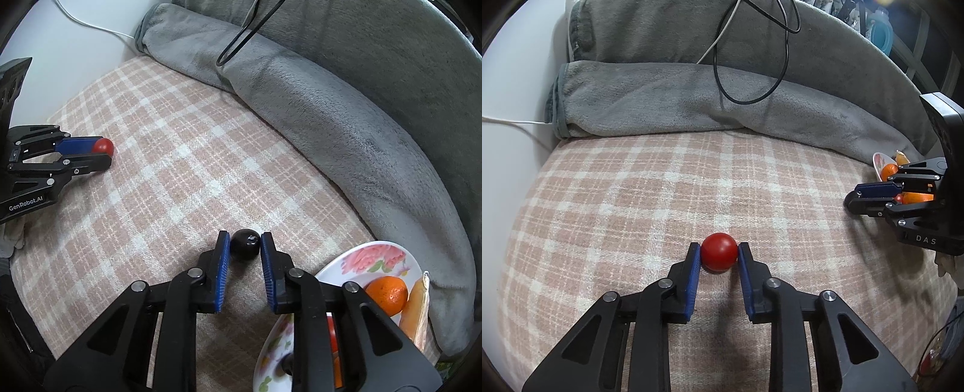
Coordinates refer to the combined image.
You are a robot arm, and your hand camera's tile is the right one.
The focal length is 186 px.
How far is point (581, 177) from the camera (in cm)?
14.6
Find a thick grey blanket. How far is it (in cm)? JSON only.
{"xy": [675, 99], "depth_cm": 18.2}
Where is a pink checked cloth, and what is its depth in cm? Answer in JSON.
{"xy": [651, 193], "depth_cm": 14.9}
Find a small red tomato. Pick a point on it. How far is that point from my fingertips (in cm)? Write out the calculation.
Where the fingertips would meet: at (718, 248), depth ≈ 13.1 cm
Small red tomato: at (718, 251), depth ≈ 11.3 cm
Ahead = object depth - fingertip depth = 11.3 - 13.1 = -1.8 cm
Right of the fingertips ≈ 0.0 cm
Down from the fingertips ≈ -0.2 cm
Total distance = sqrt(ahead^2 + right^2 + down^2) = sqrt((-1.8)^2 + 0.0^2 + (-0.2)^2) = 1.8 cm
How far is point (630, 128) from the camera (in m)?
0.183
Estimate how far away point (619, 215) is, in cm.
13.2
